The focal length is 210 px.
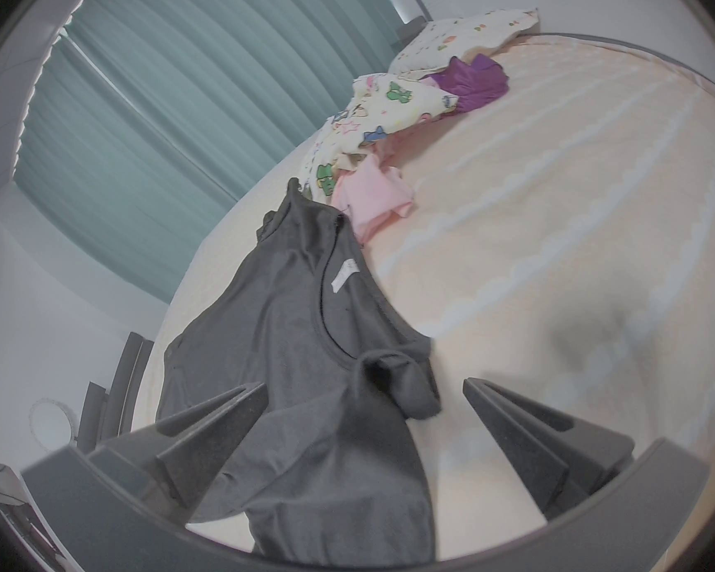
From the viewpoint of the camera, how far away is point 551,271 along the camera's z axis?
108 mm

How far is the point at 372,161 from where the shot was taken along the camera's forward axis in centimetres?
22.2

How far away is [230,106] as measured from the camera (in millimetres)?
982

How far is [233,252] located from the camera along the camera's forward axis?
54.3cm

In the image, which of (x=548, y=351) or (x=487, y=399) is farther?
(x=548, y=351)

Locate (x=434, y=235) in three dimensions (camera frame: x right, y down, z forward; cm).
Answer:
(6.7, -4.4, 17.8)

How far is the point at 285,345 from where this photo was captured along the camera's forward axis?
0.210 metres

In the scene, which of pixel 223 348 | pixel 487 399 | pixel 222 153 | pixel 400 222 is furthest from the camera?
pixel 222 153

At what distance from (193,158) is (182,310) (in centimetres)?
124.2

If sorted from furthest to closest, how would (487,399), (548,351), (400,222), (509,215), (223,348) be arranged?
1. (223,348)
2. (400,222)
3. (509,215)
4. (548,351)
5. (487,399)

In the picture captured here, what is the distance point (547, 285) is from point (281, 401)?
22.7 cm

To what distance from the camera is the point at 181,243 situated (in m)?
1.569

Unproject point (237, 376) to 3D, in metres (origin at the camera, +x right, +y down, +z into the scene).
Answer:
(-0.149, 0.113, 0.233)

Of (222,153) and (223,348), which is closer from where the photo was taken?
(223,348)

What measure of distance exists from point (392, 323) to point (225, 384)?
23.8 cm

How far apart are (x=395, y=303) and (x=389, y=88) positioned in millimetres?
303

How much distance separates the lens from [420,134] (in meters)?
0.299

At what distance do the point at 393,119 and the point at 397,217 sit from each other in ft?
0.437

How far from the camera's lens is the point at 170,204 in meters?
1.302

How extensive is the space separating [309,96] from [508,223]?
1554 mm

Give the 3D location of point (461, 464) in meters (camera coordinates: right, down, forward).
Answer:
(0.056, 0.097, 0.088)

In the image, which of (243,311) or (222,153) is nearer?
(243,311)

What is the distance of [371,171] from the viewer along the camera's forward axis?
0.707ft
